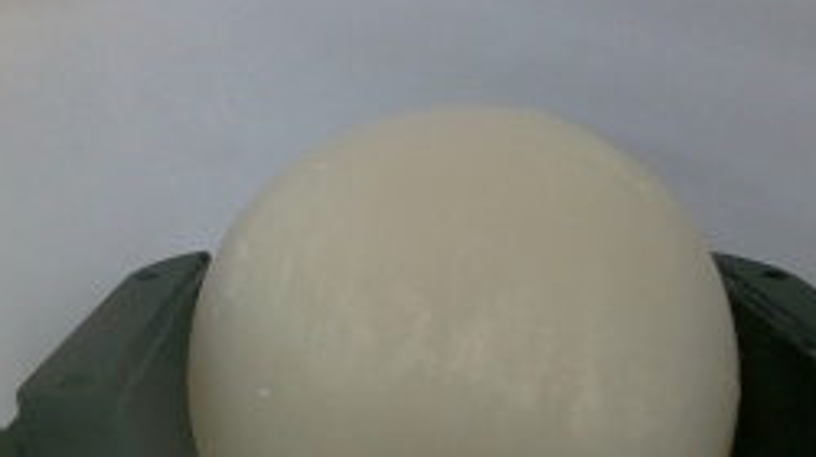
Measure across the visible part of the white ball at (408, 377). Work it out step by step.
Actual size ≈ 6.1 cm
Edges: (190, 377), (736, 377)
Size in pixels = 736 − 190 = 546 px
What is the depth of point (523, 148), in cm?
8.2
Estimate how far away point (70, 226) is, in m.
0.14
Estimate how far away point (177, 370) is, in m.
0.08
